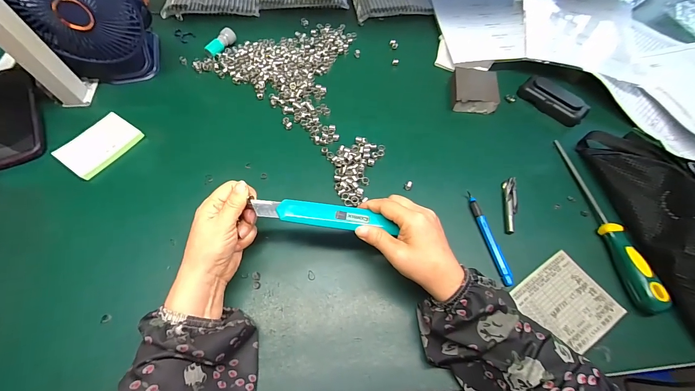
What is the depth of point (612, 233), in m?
0.359
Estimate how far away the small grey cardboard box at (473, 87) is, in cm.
48.1
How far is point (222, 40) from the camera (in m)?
0.507
